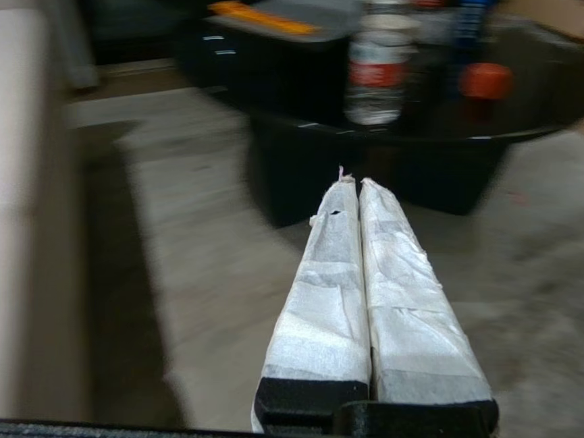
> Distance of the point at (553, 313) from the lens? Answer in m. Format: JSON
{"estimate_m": 0.929}
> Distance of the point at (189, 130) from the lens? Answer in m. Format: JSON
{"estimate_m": 1.510}
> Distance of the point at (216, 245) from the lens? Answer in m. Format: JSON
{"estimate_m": 1.084}
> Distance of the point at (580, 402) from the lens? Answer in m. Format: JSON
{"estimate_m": 0.776}
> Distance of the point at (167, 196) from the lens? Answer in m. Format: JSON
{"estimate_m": 1.233}
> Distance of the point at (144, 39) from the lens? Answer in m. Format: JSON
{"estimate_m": 1.897}
